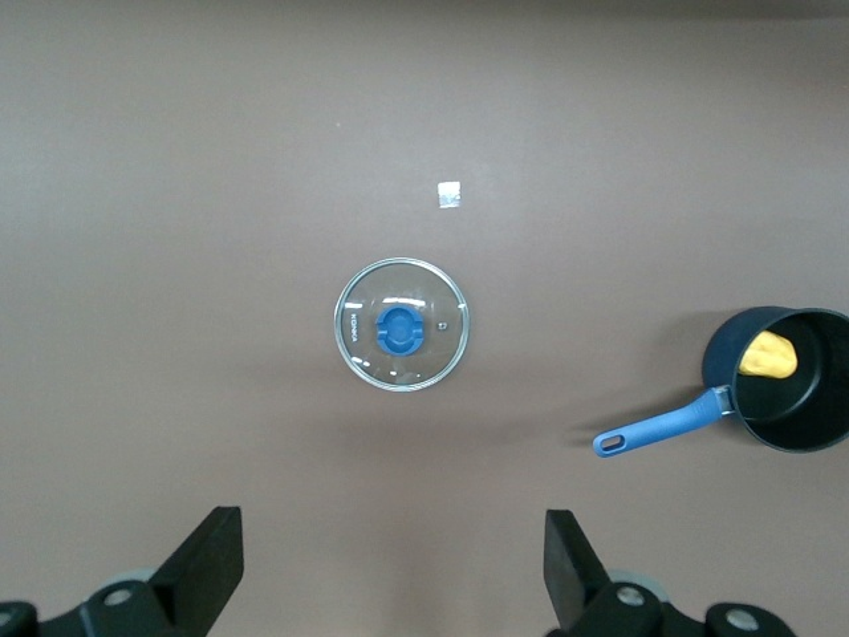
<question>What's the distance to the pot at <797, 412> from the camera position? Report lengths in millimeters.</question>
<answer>Close to 661mm.</answer>
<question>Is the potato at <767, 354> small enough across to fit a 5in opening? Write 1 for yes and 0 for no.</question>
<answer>1</answer>
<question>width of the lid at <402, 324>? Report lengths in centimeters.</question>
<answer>About 17cm.</answer>
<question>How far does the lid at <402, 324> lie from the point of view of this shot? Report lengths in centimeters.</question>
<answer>Looks like 62cm.</answer>
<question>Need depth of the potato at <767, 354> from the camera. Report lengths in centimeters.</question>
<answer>Around 62cm.</answer>
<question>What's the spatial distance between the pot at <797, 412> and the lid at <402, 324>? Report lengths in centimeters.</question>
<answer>52cm or so.</answer>
